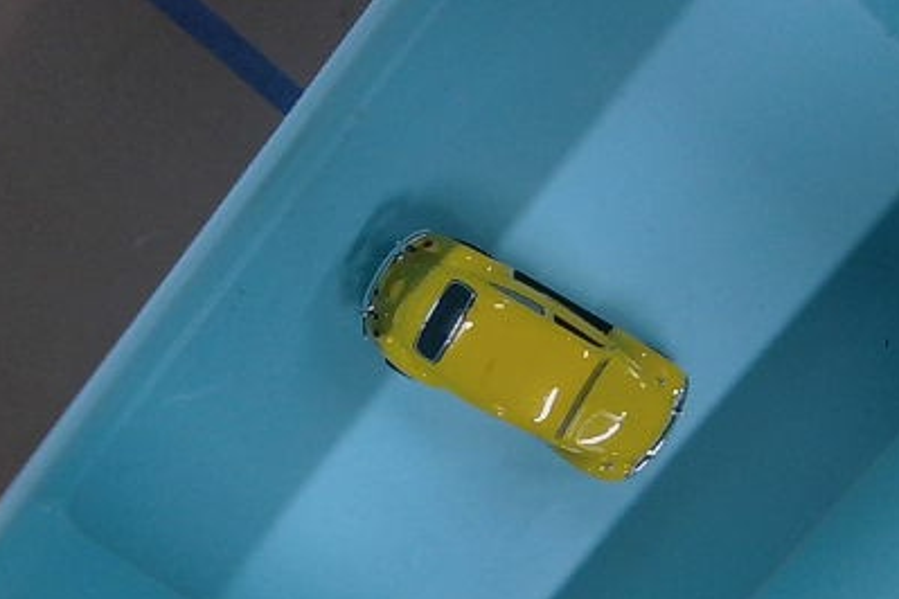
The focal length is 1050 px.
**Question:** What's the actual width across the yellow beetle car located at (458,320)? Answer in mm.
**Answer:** 45

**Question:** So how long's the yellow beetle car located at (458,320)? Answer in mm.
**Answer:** 106

